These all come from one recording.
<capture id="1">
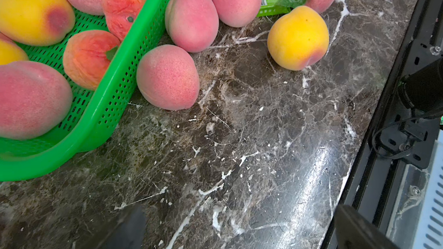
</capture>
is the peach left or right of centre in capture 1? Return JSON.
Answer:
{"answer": "left"}
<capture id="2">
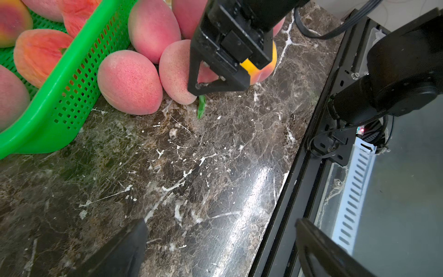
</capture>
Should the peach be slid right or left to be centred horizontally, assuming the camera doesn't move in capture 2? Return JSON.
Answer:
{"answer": "right"}
